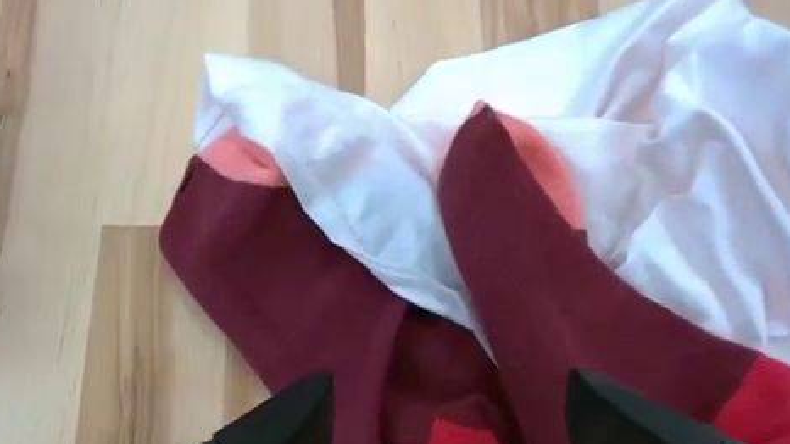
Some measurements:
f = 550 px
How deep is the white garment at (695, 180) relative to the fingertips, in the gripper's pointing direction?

Approximately 56 millimeters

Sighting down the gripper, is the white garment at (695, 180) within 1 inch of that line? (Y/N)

N

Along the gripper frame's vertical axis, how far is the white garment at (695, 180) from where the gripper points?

34 millimeters up

